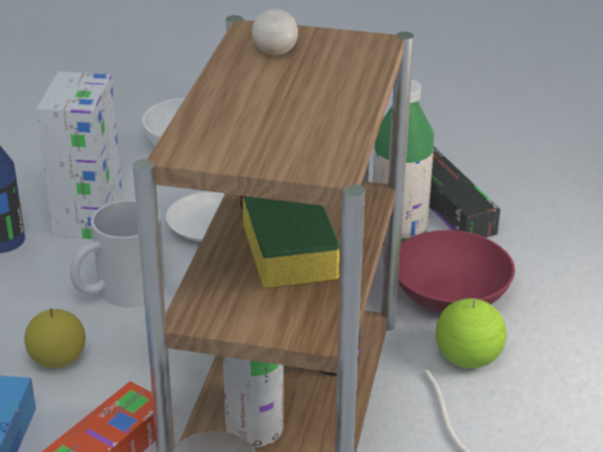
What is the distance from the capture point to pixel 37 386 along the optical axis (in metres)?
1.19

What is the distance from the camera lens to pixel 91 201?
137.3 centimetres

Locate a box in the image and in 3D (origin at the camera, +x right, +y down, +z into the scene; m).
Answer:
(79, 150), at (-0.246, -0.084, 1.336)

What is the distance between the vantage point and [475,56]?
1810 millimetres

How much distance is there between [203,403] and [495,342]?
29.2cm

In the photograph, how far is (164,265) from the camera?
1.36m

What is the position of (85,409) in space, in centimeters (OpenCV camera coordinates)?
(-20.9, 17.7, 116.6)

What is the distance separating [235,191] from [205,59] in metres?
0.93

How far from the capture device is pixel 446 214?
56.18 inches

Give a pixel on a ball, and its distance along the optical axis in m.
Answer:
(274, 32), 1.024 m

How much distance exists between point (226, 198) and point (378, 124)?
235 mm

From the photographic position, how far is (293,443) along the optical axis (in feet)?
3.63

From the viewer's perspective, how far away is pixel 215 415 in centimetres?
113.6

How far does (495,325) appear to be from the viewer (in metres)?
1.19

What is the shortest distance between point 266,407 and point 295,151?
26.9 cm

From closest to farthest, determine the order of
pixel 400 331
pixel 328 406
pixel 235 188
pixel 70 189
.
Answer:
pixel 235 188 < pixel 328 406 < pixel 400 331 < pixel 70 189

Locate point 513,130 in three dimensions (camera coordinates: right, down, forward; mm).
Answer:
(285, -129, 1623)

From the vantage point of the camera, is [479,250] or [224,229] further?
[479,250]
